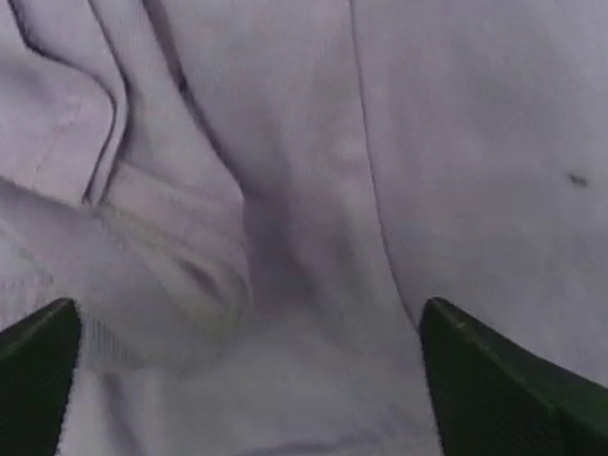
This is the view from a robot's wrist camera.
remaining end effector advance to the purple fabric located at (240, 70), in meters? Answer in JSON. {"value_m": 0.037}
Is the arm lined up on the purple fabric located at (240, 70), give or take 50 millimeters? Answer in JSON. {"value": true}
